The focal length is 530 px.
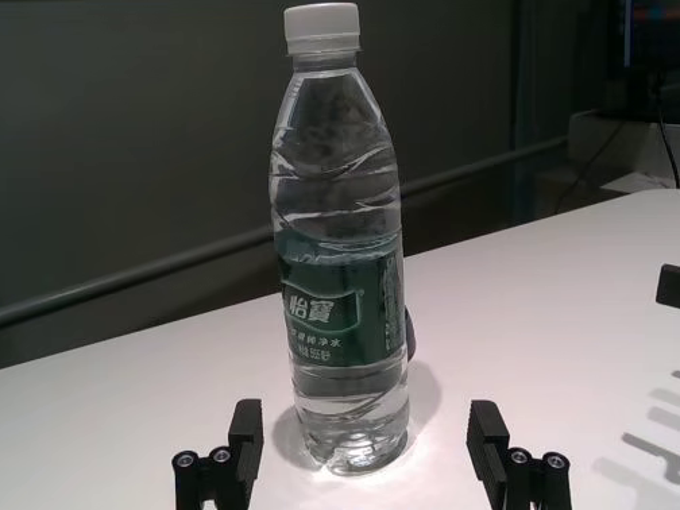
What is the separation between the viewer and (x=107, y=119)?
2.615 feet

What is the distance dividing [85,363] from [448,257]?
0.352 meters

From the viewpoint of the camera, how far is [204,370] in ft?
1.273

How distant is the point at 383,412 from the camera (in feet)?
0.882

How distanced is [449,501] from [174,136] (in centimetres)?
75.3

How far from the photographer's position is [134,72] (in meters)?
0.801

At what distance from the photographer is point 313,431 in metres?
0.277

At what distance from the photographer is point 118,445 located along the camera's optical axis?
31.6cm

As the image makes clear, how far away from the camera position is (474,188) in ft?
4.166

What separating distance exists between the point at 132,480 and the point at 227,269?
707 millimetres

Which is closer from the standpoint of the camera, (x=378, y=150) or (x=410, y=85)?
(x=378, y=150)

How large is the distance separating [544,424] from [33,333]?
799mm

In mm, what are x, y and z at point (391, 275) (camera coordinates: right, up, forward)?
(24, -10, 250)

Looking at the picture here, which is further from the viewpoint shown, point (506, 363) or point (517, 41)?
point (517, 41)

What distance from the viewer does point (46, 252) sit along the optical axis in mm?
801

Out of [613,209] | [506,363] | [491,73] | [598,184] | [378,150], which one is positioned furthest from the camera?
[491,73]

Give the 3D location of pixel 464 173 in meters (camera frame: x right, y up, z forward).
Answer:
(0.262, 0.171, 1.116)

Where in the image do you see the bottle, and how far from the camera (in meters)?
(342, 261), 0.235 meters
